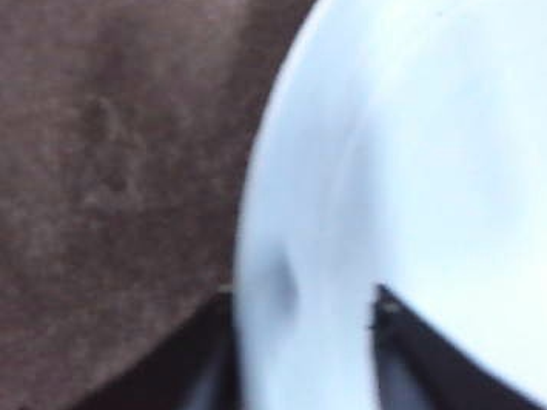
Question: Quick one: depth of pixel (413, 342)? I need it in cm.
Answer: ~10.5 centimetres

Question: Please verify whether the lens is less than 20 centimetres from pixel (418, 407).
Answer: Yes

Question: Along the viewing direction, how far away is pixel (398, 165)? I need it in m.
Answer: ~0.155 metres

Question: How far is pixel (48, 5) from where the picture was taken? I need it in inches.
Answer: ~5.5 inches

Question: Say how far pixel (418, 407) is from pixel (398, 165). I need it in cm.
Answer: ~7.1 centimetres

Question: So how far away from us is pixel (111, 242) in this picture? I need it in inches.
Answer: ~5.6 inches

